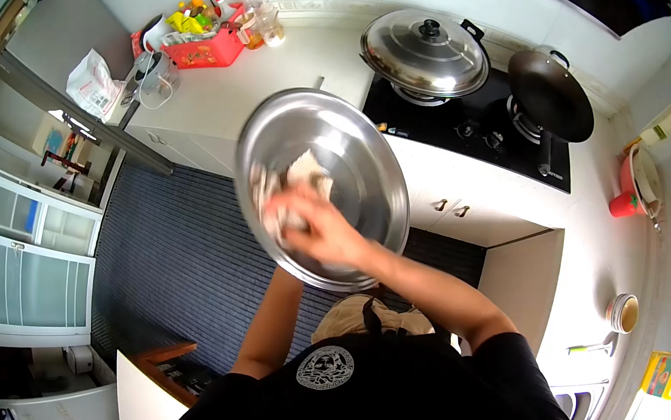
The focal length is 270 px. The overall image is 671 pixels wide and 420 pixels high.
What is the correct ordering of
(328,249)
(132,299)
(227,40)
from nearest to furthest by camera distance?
(328,249) → (227,40) → (132,299)

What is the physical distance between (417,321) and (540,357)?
0.47 metres

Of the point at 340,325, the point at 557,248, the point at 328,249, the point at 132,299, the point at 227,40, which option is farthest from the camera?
the point at 132,299

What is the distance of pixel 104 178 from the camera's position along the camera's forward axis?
1.82 metres

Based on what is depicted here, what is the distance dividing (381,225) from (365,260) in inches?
5.77

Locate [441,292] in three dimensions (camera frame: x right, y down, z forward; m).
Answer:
(0.137, 0.106, 0.314)

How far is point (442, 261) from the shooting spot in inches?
54.15

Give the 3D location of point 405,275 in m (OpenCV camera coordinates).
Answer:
(0.090, 0.084, 0.326)

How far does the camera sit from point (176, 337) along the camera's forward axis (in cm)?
143.9

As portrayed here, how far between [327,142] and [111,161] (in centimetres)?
254.6

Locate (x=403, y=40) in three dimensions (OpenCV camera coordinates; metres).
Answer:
(0.177, -0.437, 0.569)

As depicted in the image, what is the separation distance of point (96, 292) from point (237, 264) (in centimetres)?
161.6

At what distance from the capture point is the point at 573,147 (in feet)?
1.96

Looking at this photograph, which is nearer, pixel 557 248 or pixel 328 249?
pixel 328 249

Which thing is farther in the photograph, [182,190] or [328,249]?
[182,190]

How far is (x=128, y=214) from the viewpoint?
5.564 feet

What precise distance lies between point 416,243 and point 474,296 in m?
1.18

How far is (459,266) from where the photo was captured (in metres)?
1.34

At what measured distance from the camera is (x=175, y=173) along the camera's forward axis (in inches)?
66.24

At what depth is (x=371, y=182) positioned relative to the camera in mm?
484

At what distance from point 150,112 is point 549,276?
1.69 m

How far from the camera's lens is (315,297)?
1.43 metres
